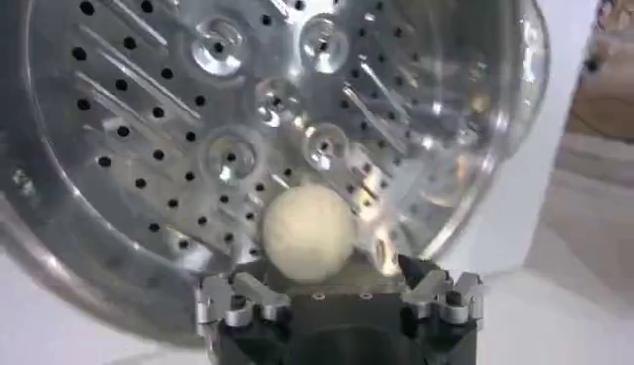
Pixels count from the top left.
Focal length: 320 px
Point <347, 74> is at a depth of two hundred forty-six millimetres.
The baozi at <306, 233> is at a depth of two hundred twenty-six millimetres.
Point <41, 163> is at a depth of one hundred seventy-five millimetres.
